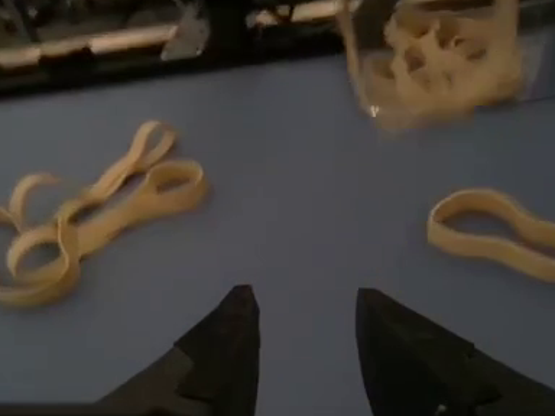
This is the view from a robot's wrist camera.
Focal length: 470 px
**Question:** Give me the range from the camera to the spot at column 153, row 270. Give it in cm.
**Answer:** About 30.3 centimetres from the camera.

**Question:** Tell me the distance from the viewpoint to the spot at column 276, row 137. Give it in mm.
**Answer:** Depth: 405 millimetres.

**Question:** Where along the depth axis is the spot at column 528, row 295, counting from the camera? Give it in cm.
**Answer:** It's about 24.7 centimetres away.

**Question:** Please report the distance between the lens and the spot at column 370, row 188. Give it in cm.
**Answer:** Looks like 33.4 centimetres.

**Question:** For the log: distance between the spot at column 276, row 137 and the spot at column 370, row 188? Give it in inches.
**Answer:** I'd say 4.2 inches.

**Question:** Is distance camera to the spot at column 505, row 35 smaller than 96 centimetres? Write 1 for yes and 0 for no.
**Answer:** 1

